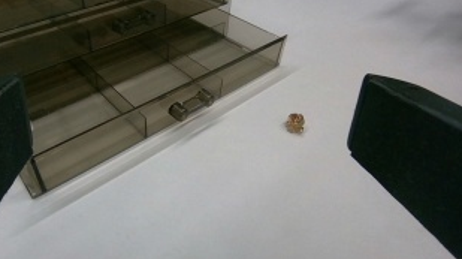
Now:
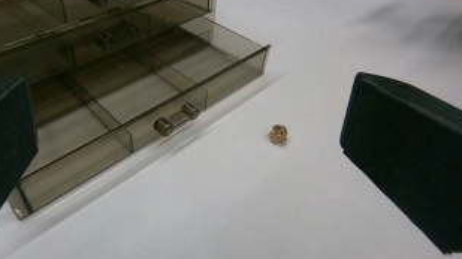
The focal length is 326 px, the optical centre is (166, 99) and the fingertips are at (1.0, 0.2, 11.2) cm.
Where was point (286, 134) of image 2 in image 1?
[303, 122]
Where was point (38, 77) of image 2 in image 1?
[53, 60]
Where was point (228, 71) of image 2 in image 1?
[243, 59]
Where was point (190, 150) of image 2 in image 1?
[205, 136]
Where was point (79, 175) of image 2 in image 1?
[93, 158]
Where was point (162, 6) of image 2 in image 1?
out of view
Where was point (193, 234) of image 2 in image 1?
[208, 217]
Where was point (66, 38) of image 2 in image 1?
[82, 21]
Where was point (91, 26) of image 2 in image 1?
[108, 10]
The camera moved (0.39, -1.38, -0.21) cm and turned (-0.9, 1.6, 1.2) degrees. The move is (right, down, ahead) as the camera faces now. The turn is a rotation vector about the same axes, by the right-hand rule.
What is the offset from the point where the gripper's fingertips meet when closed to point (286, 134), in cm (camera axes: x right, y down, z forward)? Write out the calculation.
In image 1: (303, 122)
Lens distortion: small
With the camera's turn undone = (303, 122) rotated by (0.9, -1.6, -1.2) degrees = (293, 114)
Disparity in y = 114 − 134 = -20 px
Pixels from centre = 114 − 99 = 15 px
Depth = (focal length × move down − pixels from centre × move ahead) ÷ disparity = (326 × (-1.38) − 15 × (-0.21)) ÷ (-20) = (-449.88 − (-3.15)) ÷ (-20) = -446.73 ÷ (-20) = 22.3 cm
Right of the camera = (x − centre x) × depth ÷ focal length = (286 − 166) × 22.3 ÷ 326 = 8.2 cm
Down from the camera = (y − centre y) × depth ÷ focal length = (134 − 99) × 22.3 ÷ 326 = 2.4 cm
Offset = (right, down, depth) − fingertips = (8.2, 2.4, 22.3) − (1.0, 0.2, 11.2) = (7.2, 2.2, 11.1) cm
Between the fingers? no
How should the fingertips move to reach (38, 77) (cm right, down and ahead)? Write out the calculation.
In image 1: (53, 60)
Lens distortion: small
With the camera's turn undone = (53, 60) rotated by (0.9, -1.6, -1.2) degrees = (42, 57)
Disparity in y = 57 − 77 = -20 px
Pixels from centre = 57 − 99 = -42 px
Depth = (focal length × move down − pixels from centre × move ahead) ÷ disparity = (326 × (-1.38) − (-42) × (-0.21)) ÷ (-20) = (-449.88 − 8.82) ÷ (-20) = -458.7 ÷ (-20) = 22.9 cm
Right of the camera = (x − centre x) × depth ÷ focal length = (38 − 166) × 22.9 ÷ 326 = -9.0 cm
Down from the camera = (y − centre y) × depth ÷ focal length = (77 − 99) × 22.9 ÷ 326 = -1.5 cm
Offset = (right, down, depth) − fingertips = (-9.0, -1.5, 22.9) − (1.0, 0.2, 11.2) = (-10.0, -1.7, 11.7) cm
Between the fingers? no
